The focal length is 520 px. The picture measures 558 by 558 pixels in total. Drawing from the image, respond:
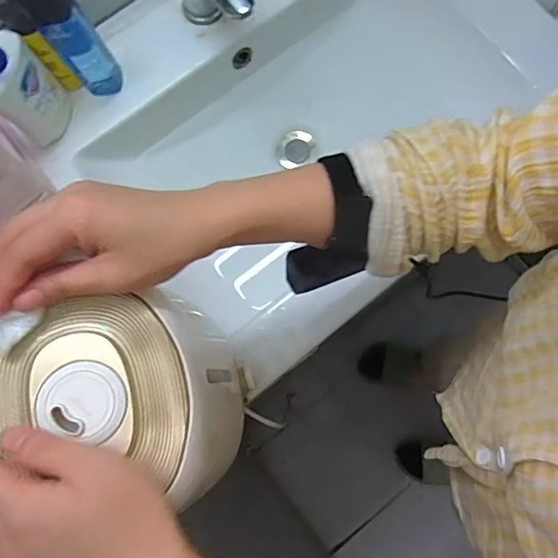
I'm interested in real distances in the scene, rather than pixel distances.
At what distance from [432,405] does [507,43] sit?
3.078 ft

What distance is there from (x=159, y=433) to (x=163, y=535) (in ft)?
0.204

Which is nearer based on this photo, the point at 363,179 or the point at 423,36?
the point at 363,179

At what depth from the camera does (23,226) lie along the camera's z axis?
0.968 ft

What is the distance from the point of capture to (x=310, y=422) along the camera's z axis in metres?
1.315

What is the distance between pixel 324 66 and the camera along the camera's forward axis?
0.701 meters

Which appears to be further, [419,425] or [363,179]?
[419,425]

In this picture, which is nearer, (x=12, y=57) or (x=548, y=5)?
(x=12, y=57)

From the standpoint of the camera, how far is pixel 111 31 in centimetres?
62.8

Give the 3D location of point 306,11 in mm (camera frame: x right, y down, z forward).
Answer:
(34, -331, 635)

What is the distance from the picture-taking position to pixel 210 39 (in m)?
0.621

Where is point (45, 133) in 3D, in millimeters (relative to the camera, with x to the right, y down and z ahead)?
(-256, -161, 588)

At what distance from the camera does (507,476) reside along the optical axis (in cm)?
35.4

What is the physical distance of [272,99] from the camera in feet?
2.372

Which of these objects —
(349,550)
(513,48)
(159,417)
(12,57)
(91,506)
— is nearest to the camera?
(91,506)

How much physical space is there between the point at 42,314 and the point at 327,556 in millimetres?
1142

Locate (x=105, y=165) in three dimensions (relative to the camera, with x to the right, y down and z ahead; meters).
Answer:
(-0.211, -0.140, 0.651)

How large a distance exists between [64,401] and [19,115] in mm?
358

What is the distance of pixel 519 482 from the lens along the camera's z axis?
337 millimetres

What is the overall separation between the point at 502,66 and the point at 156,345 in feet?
1.870

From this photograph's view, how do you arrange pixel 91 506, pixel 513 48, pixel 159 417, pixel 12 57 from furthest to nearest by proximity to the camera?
pixel 513 48 > pixel 12 57 > pixel 159 417 > pixel 91 506

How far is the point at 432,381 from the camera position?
52.98 inches

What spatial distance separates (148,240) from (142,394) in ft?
0.312
